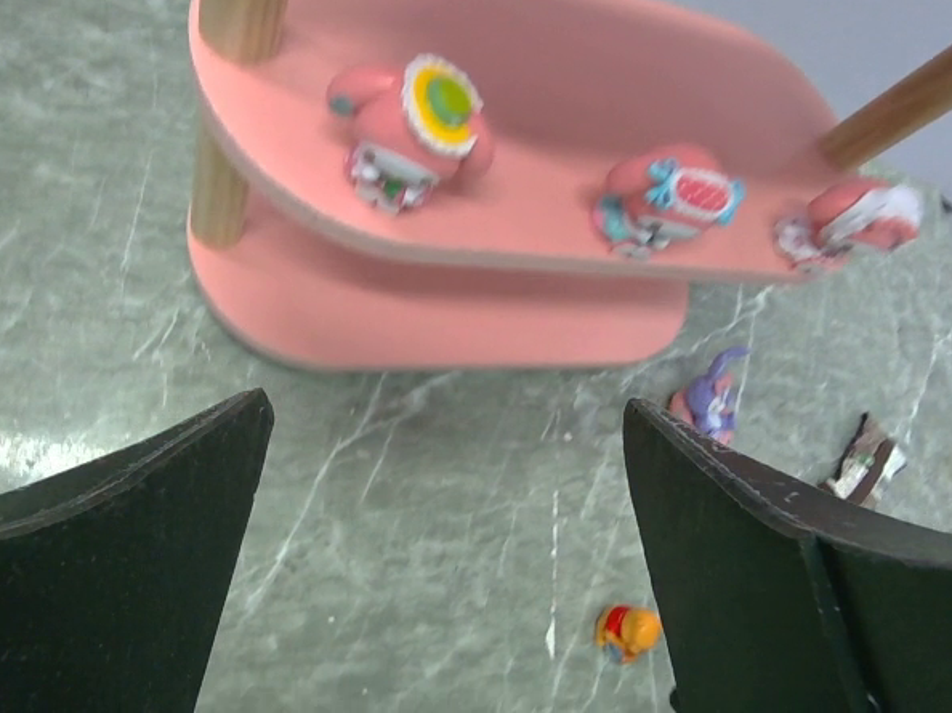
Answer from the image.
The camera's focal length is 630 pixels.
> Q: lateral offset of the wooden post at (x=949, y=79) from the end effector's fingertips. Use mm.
right 259 mm
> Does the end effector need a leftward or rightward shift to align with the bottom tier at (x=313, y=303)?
left
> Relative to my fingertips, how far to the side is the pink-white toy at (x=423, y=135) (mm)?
left 10 mm
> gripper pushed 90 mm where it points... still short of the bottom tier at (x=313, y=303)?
yep
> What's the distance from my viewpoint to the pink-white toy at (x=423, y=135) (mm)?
200 mm
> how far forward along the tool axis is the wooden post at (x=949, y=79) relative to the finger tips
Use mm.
237 mm
